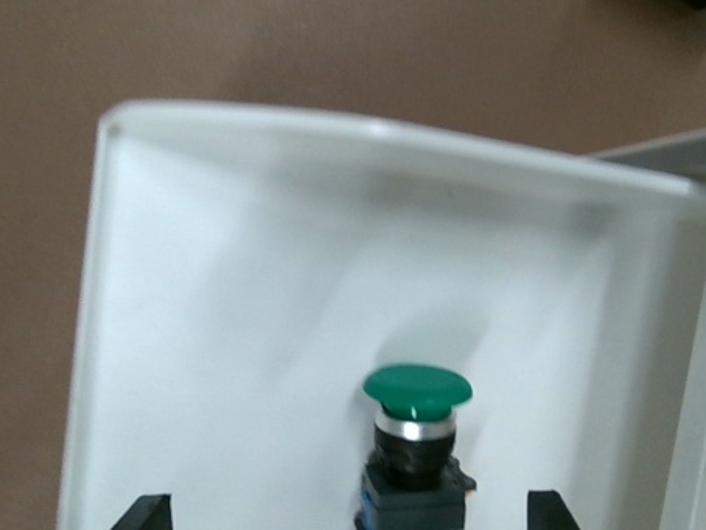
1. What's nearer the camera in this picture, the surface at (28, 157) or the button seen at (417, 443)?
Going with the button seen at (417, 443).
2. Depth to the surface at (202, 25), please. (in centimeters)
28.6 cm.
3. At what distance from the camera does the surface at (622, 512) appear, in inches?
The surface at (622, 512) sits about 9.0 in away.
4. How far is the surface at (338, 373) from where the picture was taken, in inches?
Maybe 9.5 in.
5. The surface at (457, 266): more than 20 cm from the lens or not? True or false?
True
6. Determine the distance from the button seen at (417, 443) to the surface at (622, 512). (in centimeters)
Looks like 9.2 cm.
